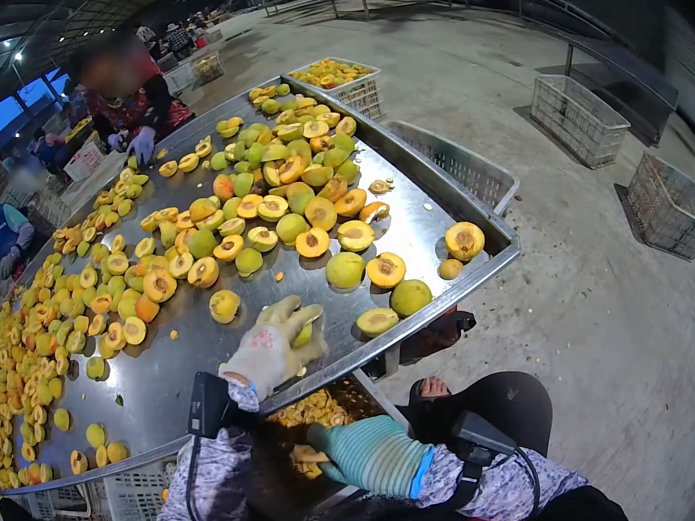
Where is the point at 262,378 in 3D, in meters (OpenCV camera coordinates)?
(-0.099, 0.140, 0.318)

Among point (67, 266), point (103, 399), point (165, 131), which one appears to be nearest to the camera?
point (103, 399)

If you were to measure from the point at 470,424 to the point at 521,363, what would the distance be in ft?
2.069

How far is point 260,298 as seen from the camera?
1.636 feet

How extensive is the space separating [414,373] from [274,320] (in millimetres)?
520

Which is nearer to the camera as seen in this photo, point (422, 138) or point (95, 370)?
point (95, 370)

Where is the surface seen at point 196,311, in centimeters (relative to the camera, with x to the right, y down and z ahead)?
(-28.9, 9.6, 50.1)

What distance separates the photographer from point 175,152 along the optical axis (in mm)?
929

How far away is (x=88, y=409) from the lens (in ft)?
1.313

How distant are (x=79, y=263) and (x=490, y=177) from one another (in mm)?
1407

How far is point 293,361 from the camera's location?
0.363 meters

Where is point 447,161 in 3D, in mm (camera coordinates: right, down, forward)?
(343, -336, 917)

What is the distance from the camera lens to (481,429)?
232 mm

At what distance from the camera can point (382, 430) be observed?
27.5 centimetres

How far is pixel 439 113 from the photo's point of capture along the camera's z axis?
1.406 metres

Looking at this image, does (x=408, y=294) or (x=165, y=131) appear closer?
(x=408, y=294)

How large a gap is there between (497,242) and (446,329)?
238 mm

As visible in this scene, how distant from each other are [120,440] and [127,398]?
96mm

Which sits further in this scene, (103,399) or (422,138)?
(422,138)

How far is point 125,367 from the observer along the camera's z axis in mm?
457

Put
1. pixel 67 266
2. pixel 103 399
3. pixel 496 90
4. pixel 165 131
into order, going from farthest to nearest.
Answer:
1. pixel 496 90
2. pixel 165 131
3. pixel 67 266
4. pixel 103 399

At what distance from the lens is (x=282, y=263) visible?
52.9cm

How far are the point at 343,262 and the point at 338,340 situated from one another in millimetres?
125
